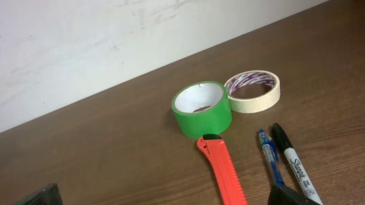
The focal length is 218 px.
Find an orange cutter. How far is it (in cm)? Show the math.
Location: (228, 182)
Opposite edges: (219, 189), (239, 181)
Span in pixels = sqrt((239 - 219)^2 + (189 - 181)^2) = 22 px
Physical span: about 2.5 cm
Depth = focal length * physical span / span in pixels = 218 * 2.5 / 22 = 24.8 cm
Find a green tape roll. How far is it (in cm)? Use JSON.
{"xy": [205, 121], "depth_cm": 31.9}
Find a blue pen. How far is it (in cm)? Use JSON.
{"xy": [269, 155], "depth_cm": 26.9}
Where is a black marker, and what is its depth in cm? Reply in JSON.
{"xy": [292, 163], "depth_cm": 24.6}
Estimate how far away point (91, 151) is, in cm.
42.1
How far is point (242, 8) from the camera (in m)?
0.563
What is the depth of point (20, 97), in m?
0.620
